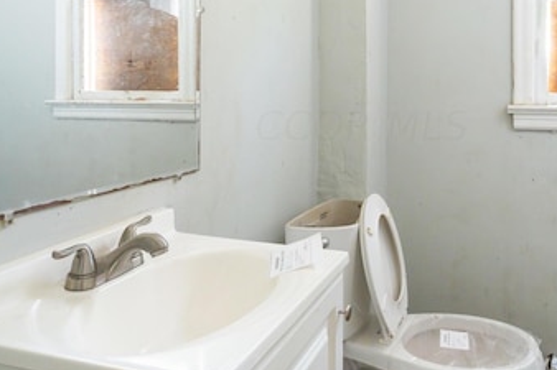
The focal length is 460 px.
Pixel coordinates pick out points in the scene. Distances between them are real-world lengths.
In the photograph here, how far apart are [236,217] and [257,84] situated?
391 millimetres

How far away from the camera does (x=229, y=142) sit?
1278 mm

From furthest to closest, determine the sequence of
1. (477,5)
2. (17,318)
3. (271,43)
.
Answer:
(477,5) > (271,43) > (17,318)

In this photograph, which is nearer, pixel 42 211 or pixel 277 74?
pixel 42 211

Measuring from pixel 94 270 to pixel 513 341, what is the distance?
1228mm

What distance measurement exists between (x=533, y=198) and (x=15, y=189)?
1666 mm

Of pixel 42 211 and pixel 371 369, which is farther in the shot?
pixel 371 369

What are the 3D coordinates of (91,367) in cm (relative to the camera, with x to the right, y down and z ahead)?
(-20, 20, 61)

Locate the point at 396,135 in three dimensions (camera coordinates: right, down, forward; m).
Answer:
(0.51, -0.21, 1.92)

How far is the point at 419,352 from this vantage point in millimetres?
1488

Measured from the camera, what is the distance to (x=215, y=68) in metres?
1.19

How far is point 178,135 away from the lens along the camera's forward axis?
3.63 ft

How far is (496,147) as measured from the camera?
5.69ft

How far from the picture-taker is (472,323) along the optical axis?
5.05 ft

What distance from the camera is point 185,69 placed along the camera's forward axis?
43.3 inches

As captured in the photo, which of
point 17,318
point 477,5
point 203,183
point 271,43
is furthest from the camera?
point 477,5

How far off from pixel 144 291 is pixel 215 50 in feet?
1.97

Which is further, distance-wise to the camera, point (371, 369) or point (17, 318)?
point (371, 369)

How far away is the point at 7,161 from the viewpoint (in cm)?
80

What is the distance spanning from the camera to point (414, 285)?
1947 mm

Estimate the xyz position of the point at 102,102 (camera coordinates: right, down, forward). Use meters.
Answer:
(-0.33, -0.17, 0.96)

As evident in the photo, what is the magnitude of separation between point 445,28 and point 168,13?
119 cm

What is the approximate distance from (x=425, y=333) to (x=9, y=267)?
1.25 metres
